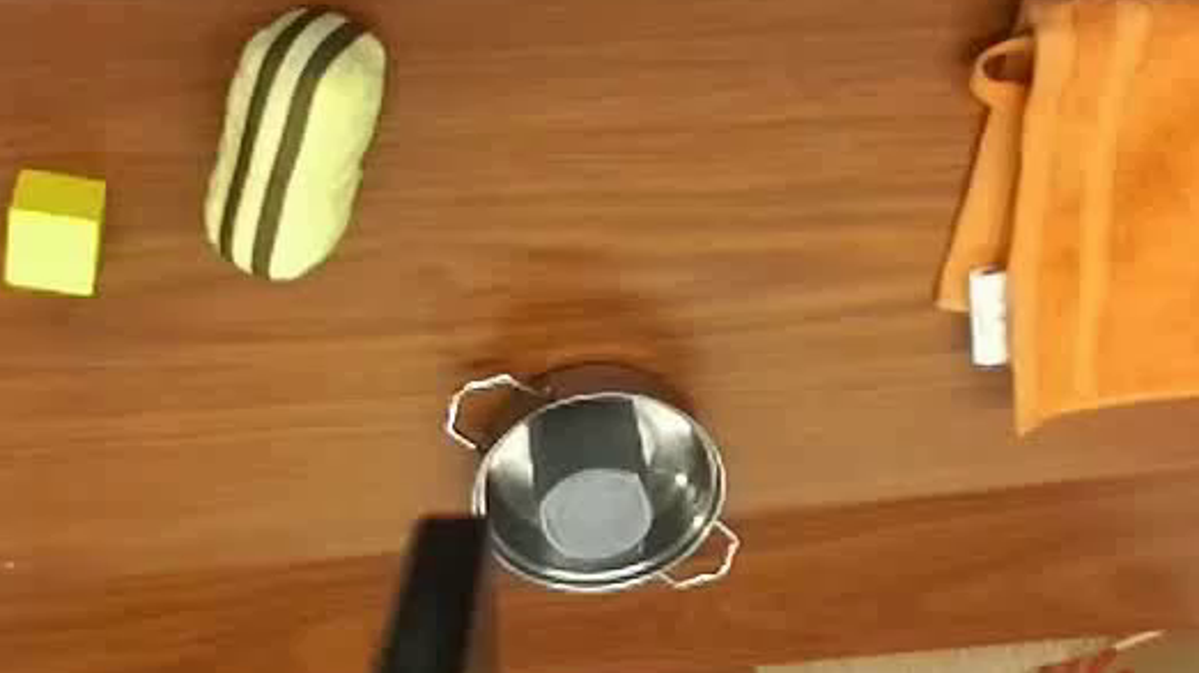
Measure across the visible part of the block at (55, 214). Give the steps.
Actual size ≈ 4.0 cm
Edge pixels: (47, 290), (60, 173)
Apparent size = sqrt((60 - 47)^2 + (290 - 173)^2) = 118 px
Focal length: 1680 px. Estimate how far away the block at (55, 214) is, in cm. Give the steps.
Distance = focal length * actual size / apparent size = 1680 * 4.0 / 118 = 56.9 cm
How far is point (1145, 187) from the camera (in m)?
0.610
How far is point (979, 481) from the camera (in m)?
0.731
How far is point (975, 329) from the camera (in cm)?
66.9
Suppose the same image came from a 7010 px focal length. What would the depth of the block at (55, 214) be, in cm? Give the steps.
Distance = focal length * actual size / apparent size = 7010 * 4.0 / 118 = 237.6 cm
